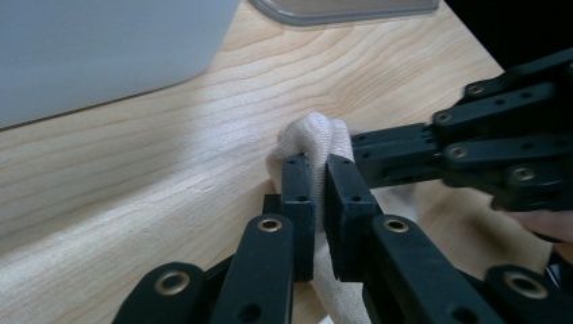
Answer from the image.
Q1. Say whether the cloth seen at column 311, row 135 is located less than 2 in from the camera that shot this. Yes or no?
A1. no

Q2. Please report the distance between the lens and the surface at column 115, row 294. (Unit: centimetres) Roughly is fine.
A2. Close to 10 cm.

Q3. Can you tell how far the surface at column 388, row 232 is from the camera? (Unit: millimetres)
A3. That's 64 mm.

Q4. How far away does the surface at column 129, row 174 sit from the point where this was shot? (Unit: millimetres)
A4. Close to 117 mm.

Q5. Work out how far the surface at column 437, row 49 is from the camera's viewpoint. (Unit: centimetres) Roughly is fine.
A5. Roughly 32 cm.

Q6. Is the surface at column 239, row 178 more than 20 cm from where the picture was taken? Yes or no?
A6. no

